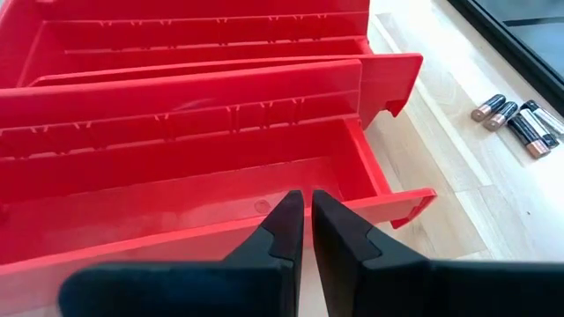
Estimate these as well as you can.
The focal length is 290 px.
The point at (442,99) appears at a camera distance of 33.4 cm.
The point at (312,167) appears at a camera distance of 26.1 cm.
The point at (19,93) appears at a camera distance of 15.5 cm.
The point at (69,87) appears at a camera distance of 15.9 cm.
